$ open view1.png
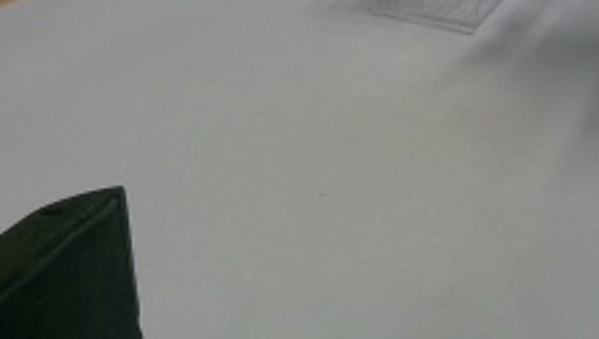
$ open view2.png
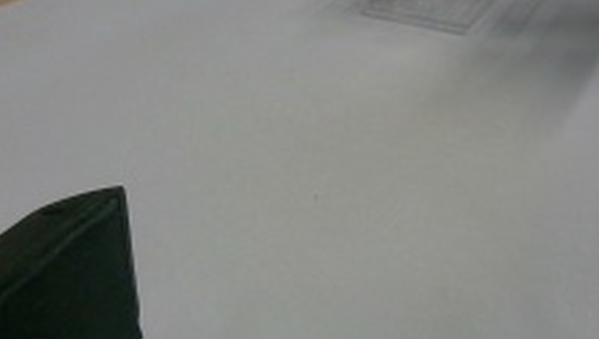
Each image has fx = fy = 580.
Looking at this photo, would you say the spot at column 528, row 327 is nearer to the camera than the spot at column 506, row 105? yep
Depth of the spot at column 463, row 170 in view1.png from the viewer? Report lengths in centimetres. Around 26.4 cm.
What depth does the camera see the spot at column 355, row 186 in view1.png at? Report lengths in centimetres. Close to 25.9 cm.
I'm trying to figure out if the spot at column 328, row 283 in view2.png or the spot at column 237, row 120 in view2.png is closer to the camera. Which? Closer: the spot at column 328, row 283 in view2.png
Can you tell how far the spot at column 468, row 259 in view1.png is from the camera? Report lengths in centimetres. It's about 21.9 cm away.
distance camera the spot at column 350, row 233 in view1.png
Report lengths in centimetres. I'd say 23.6 cm.
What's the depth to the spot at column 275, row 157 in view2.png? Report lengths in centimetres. The spot at column 275, row 157 in view2.png sits about 28.2 cm away.
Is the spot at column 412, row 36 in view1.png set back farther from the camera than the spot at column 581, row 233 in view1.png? yep
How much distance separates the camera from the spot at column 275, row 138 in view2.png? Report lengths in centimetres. Around 29.6 cm.
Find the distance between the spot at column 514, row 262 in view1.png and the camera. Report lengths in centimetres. Approximately 21.6 cm.
